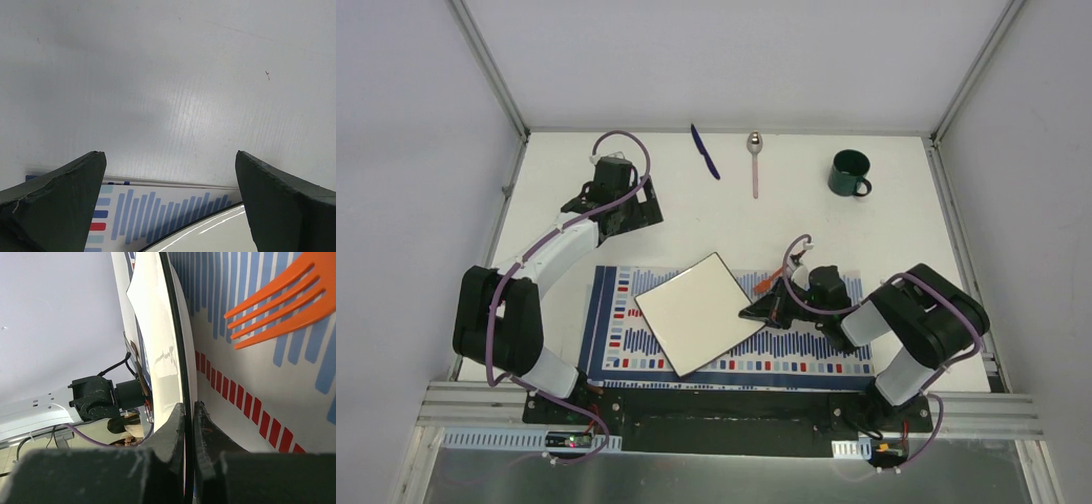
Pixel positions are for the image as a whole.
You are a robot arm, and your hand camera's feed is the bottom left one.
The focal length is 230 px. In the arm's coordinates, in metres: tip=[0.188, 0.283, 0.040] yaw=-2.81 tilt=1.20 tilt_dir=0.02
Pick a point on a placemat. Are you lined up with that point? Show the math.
Placemat: pixel (312, 384)
Going straight down, the gripper lands at: (221, 398)
Error right in the image: about 0.061 m
Error up in the image: about 0.051 m
Image right, in the arm's axes = (cos(yaw), sin(yaw)) = (cos(-2.81), sin(-2.81)) = (-0.946, -0.326)
Image up, in the arm's axes = (-sin(yaw), cos(yaw)) = (0.326, -0.946)
Move = error right * image right + error up * image up = 0.061 * (-0.946, -0.326) + 0.051 * (0.326, -0.946) = (-0.041, -0.068) m
New position = tip + move = (0.188, 0.283) + (-0.041, -0.068) = (0.147, 0.215) m
Length of the move = sqrt((-0.041)^2 + (-0.068)^2) = 0.079 m
Lined up (within 0.02 m)? 0.079 >= 0.02, so no
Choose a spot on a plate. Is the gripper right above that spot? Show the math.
Plate: pixel (154, 331)
Going straight down, the gripper lands at: (221, 398)
Error right in the image: about -0.130 m
Error up in the image: about 0.003 m
Image right, in the arm's axes = (cos(yaw), sin(yaw)) = (cos(-2.81), sin(-2.81)) = (-0.946, -0.326)
Image up, in the arm's axes = (-sin(yaw), cos(yaw)) = (0.326, -0.946)
Move = error right * image right + error up * image up = -0.130 * (-0.946, -0.326) + 0.003 * (0.326, -0.946) = (0.124, 0.040) m
New position = tip + move = (0.188, 0.283) + (0.124, 0.040) = (0.312, 0.323) m
Length of the move = sqrt(0.124^2 + 0.040^2) = 0.130 m
Lined up (within 0.02 m)? 0.130 >= 0.02, so no
